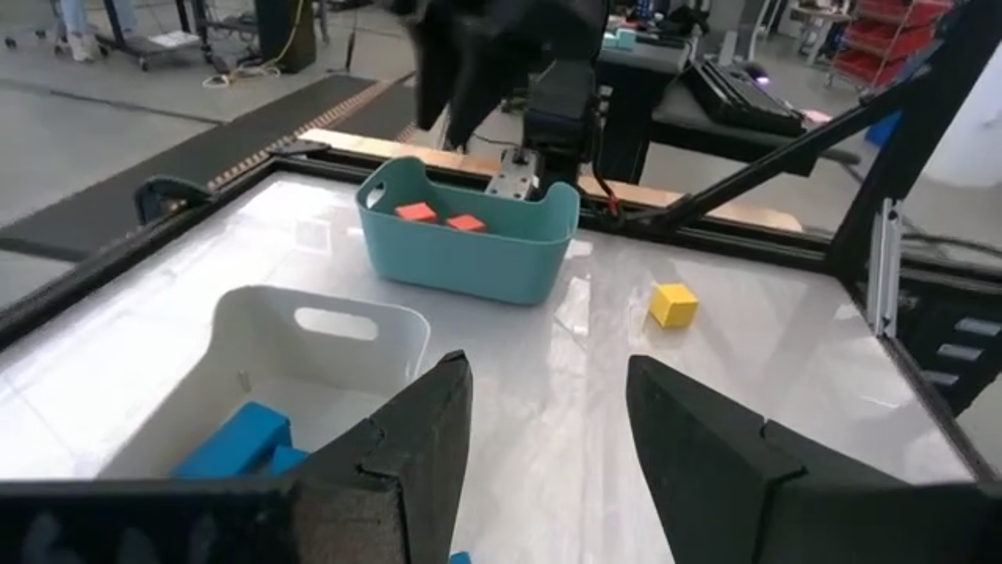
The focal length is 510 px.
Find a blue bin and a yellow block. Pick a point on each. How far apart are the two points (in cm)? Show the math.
Blue bin: pixel (498, 265), depth ≈ 46.4 cm
Yellow block: pixel (674, 300), depth ≈ 48.9 cm
Difference in the image plane ≈ 17.2 cm
Depth difference = 48.9 - 46.4 = 2.5 cm
Distance = sqrt(difference in the image plane^2 + depth difference^2) = sqrt(17.2^2 + 2.5^2) = 17.4 cm
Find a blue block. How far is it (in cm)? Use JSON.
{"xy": [255, 431], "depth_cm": 30.5}
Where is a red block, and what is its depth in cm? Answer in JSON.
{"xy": [415, 212], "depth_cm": 50.1}
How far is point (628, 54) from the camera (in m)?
0.908
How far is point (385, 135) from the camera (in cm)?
312.9
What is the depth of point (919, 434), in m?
0.428
